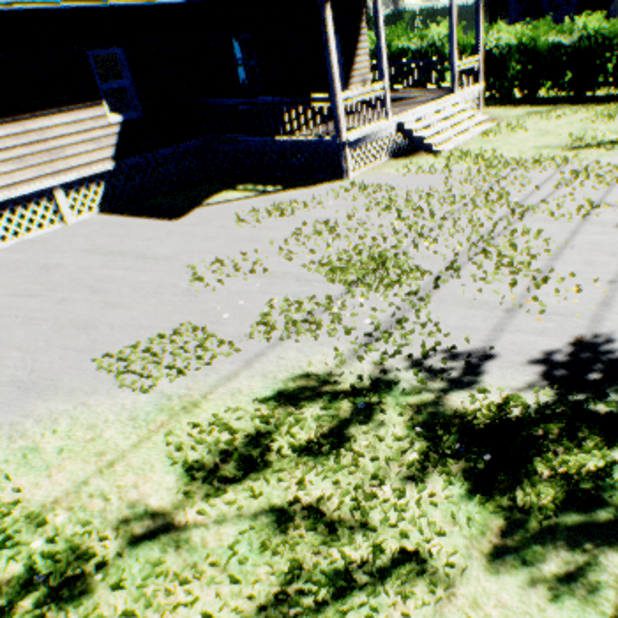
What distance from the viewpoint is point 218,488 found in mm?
5385

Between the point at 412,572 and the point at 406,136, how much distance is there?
15519 mm

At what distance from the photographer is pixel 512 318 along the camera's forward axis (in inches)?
296

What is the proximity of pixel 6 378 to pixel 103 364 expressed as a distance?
50.0 inches

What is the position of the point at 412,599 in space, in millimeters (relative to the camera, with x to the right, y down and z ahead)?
(763, 2159, 3896)

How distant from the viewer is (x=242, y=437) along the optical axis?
6.14 meters

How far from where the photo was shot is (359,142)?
16.3 metres

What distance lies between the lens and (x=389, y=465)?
17.2 feet

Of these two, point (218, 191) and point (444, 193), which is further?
point (218, 191)

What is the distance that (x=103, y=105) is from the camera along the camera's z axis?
624 inches

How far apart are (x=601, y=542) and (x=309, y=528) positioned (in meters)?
2.40

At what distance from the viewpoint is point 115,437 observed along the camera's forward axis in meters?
6.57

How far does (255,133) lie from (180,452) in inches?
560

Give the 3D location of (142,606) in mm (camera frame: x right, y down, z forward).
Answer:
(-1246, 2274, 4300)

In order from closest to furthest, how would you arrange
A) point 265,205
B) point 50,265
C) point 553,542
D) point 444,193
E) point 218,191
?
point 553,542 → point 50,265 → point 444,193 → point 265,205 → point 218,191

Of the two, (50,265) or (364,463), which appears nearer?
(364,463)

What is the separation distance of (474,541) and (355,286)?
18.0ft

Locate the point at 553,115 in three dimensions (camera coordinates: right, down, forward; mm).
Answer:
(9267, -7196, 21065)

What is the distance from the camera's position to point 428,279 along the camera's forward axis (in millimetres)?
9142

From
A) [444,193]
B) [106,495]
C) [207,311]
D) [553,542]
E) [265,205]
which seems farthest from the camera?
[265,205]

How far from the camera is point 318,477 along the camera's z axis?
5.32 meters

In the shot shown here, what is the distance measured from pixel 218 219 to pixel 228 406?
8082mm
